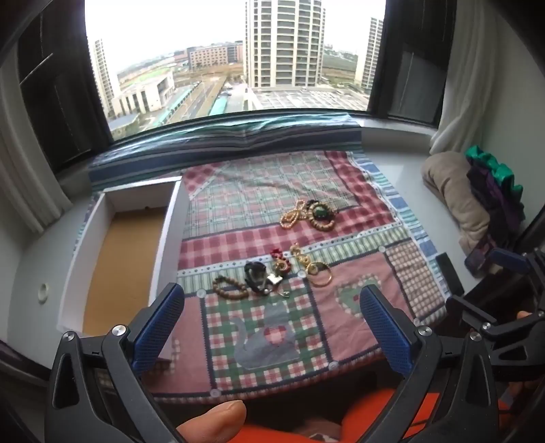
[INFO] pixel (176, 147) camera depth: 68.7 centimeters
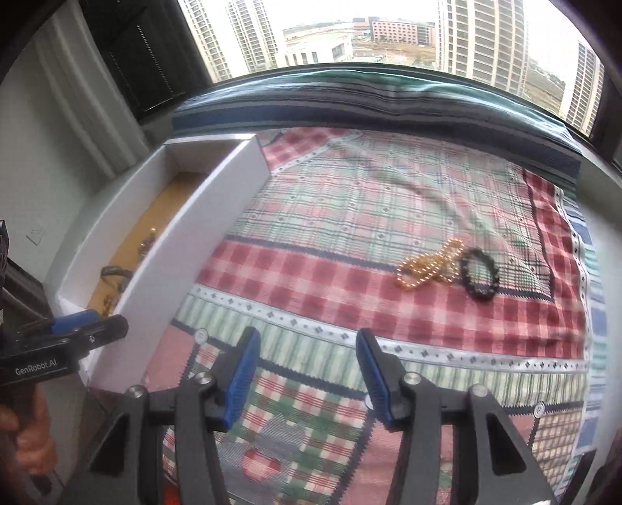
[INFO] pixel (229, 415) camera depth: 6.7 centimeters
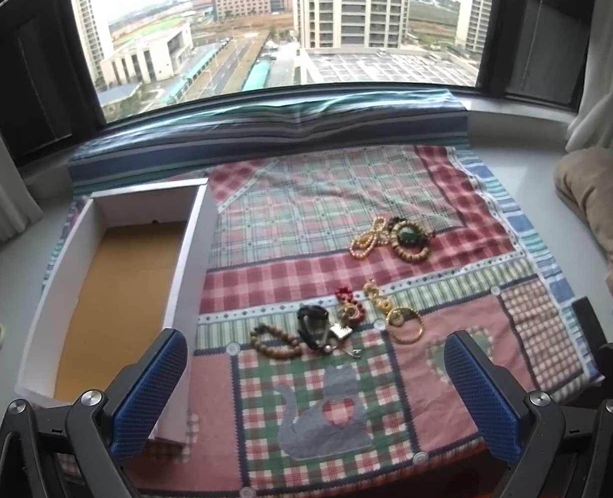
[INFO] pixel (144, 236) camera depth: 63.0 centimeters
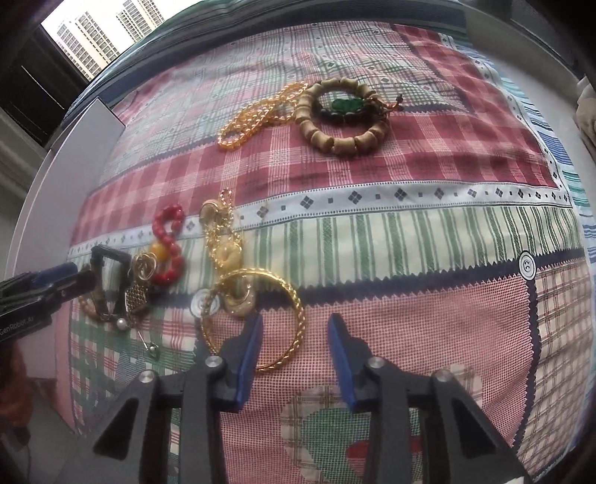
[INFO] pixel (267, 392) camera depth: 12.2 centimeters
